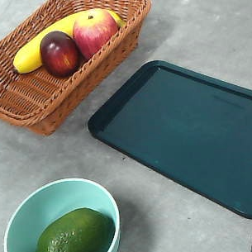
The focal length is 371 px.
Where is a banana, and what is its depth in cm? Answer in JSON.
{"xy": [35, 47], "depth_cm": 59.2}
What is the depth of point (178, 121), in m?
0.49
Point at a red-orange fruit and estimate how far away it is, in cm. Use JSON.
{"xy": [96, 30], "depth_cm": 54.8}
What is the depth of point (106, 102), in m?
0.54
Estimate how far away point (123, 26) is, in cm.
57.6
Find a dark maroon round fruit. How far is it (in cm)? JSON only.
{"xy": [59, 53], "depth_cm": 55.6}
